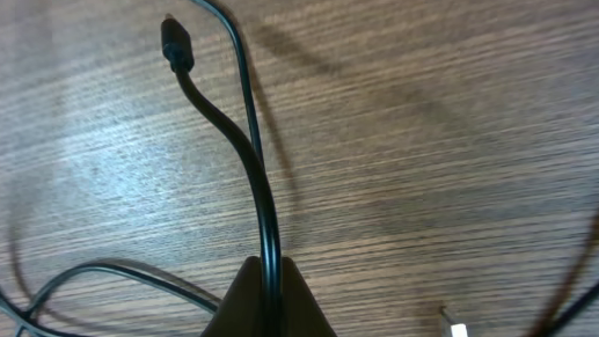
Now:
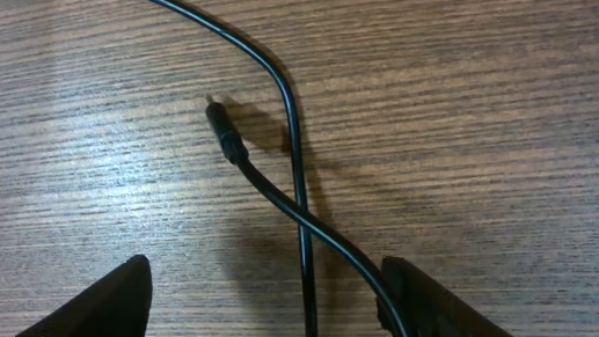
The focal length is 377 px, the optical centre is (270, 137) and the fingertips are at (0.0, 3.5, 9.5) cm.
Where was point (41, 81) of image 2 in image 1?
[42, 52]
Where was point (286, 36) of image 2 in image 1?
out of view
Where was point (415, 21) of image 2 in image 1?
out of view
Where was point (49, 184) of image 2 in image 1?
[61, 131]
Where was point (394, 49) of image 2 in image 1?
out of view
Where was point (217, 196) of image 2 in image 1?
[191, 120]
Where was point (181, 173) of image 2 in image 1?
[161, 106]
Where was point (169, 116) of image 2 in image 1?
[147, 64]
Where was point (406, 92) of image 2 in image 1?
[322, 19]
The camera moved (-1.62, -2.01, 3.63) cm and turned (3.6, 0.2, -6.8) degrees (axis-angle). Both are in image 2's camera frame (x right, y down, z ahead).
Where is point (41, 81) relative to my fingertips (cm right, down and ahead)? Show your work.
In image 1: (42, 52)
Lens distortion: small
Without the rotation = (42, 52) rotated by (-3.6, -0.2, 6.8) degrees = (54, 50)
Parallax in y = 50 − 81 = -31 px
Pixels from centre = 50 − 137 = -87 px
Depth = (focal length × move down − pixels from centre × move ahead) / parallax = (377 × (-2.01) − (-87) × 3.63) / (-31) = (-757.77 − (-315.81)) / (-31) = -441.96 / (-31) = 14.3 cm
Right of the camera = (x − centre x) × depth / focal length = (41 − 270) × 14.3 / 377 = -8.7 cm
Down from the camera = (y − centre y) × depth / focal length = (81 − 137) × 14.3 / 377 = -2.1 cm
Offset = (right, down, depth) − fingertips = (-8.7, -2.1, 14.3) − (0.0, 3.5, 9.5) = (-8.7, -5.6, 4.8) cm
If I closed now, would that point be between the fingertips? no
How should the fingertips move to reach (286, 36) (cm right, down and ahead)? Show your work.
In image 1: out of view, so can't triangulate
Depth by eye ≈ 11.9 cm
Right of the camera = (x − centre x) × depth / focal length = (286 − 270) × 11.9 / 377 = 0.5 cm
Down from the camera = (y − centre y) × depth / focal length = (36 − 137) × 11.9 / 377 = -3.2 cm
Offset = (right, down, depth) − fingertips = (0.5, -3.2, 11.9) − (0.0, 3.5, 9.5) = (0.5, -6.7, 2.4) cm
If I closed now, would that point be between the fingertips? no
